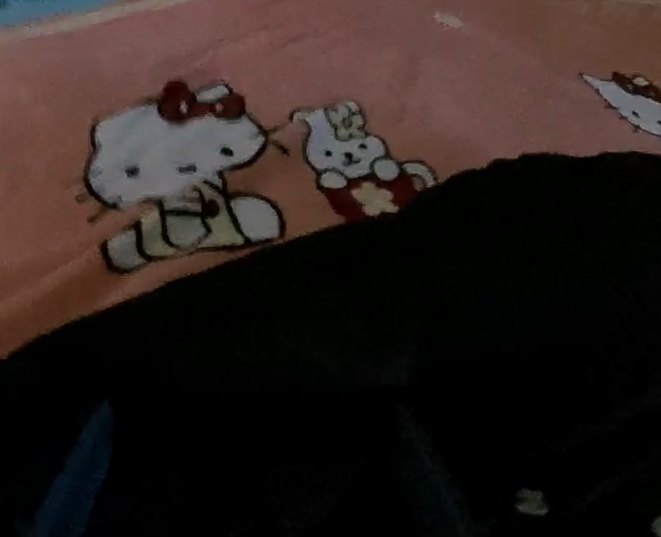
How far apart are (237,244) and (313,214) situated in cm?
5.7

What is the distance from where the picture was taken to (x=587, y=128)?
1.471 ft

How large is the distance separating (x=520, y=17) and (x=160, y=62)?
1.586ft

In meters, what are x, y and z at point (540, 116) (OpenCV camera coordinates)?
(0.204, -0.142, 0.444)

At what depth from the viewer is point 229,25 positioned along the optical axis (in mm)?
484

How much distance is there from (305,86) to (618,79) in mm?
419

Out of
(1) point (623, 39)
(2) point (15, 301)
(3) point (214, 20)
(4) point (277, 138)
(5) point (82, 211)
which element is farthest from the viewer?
(1) point (623, 39)

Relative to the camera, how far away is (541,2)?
0.667 m

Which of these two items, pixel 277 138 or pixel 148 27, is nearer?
pixel 277 138

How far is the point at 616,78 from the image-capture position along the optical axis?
54.4 centimetres

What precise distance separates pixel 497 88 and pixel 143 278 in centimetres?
37.9

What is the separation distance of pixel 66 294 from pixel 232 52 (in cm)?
30.0

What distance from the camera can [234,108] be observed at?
0.388m

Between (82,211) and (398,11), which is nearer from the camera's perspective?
(82,211)

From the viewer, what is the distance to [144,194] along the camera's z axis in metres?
0.314

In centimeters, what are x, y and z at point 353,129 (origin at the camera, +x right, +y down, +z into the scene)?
(1.9, -10.7, 38.9)

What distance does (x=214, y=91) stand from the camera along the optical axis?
15.79 inches

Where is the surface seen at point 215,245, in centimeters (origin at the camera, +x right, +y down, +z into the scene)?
(-6.7, -1.4, 29.6)

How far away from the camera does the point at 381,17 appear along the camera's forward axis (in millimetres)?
528

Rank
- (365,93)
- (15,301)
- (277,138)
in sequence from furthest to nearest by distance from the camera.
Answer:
(365,93), (277,138), (15,301)

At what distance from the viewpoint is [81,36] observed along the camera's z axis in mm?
457

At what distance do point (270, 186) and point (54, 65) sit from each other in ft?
0.891

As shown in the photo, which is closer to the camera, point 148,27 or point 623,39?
point 148,27
